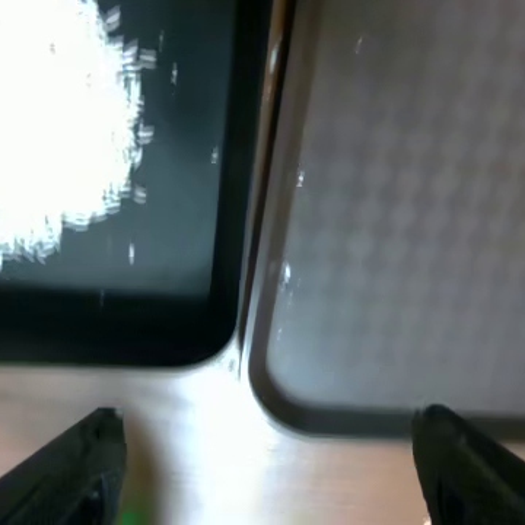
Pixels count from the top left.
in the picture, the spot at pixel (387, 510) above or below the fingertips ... below
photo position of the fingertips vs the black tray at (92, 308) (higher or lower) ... lower
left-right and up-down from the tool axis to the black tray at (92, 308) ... 8.1 centimeters left, 4.4 centimeters down
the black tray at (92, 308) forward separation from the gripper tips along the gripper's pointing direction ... 11.9 centimeters
